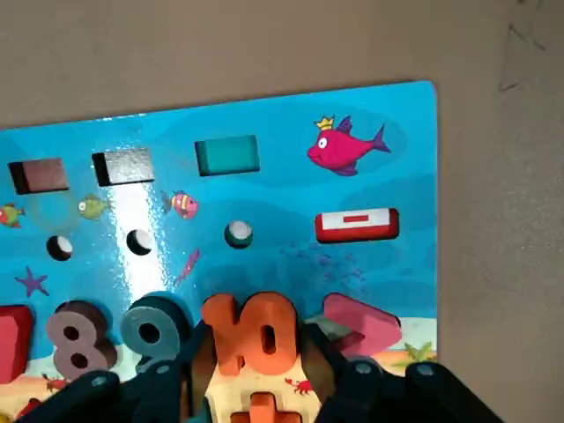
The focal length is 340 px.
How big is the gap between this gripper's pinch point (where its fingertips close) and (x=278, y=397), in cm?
3.8

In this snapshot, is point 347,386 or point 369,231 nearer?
point 347,386

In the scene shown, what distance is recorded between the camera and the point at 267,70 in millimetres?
134

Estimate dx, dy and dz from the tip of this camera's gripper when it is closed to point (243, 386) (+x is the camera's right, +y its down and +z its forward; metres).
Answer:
(-0.011, 0.030, 0.010)

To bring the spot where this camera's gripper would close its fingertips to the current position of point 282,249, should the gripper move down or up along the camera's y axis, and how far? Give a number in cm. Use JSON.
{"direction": "up", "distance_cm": 3.9}

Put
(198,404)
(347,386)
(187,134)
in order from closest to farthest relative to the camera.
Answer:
1. (347,386)
2. (198,404)
3. (187,134)

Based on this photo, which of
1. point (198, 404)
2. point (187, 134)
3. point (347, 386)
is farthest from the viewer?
point (187, 134)

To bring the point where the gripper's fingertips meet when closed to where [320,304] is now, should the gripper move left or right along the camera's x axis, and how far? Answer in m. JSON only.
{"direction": "right", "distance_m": 0.025}

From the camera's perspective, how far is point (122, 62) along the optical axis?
13.8cm

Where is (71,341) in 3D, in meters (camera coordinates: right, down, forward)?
(-0.100, 0.061, 0.160)

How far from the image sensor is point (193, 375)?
11.3 cm

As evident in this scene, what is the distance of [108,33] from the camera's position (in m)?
0.14

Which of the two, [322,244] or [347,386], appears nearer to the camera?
[347,386]

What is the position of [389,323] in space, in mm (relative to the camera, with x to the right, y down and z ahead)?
(46, 47, 145)

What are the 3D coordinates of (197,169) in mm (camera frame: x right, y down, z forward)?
(-36, -18, 143)

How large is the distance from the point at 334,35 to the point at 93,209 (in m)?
0.12

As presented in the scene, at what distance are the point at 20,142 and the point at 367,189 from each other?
0.15m

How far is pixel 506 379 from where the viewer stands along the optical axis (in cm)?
15.8

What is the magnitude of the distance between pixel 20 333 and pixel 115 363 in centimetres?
4.7

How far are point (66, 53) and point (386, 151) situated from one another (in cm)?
13.6

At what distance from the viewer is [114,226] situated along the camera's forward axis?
0.499ft

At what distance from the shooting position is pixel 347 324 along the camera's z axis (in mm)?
147

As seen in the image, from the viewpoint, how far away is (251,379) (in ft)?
0.54

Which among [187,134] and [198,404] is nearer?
[198,404]

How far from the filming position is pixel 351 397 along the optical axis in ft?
0.29

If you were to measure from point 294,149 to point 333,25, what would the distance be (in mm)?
48

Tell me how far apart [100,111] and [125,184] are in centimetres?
3.2
